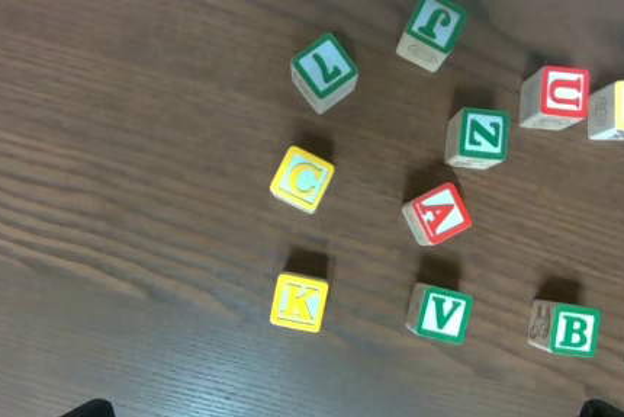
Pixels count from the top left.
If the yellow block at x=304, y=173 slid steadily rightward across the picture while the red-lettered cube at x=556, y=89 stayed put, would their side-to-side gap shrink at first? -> yes
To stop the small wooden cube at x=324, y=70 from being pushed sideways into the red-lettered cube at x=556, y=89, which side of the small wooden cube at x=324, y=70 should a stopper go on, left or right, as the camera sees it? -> right
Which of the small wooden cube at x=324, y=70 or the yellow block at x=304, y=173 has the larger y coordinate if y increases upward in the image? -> the small wooden cube
